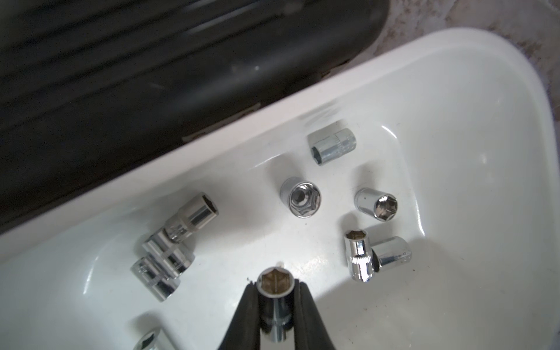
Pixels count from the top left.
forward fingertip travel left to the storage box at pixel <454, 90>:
2.2 cm
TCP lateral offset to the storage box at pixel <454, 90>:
7.0 cm right
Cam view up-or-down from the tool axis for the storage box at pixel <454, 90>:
Up
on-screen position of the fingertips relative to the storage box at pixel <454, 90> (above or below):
Below
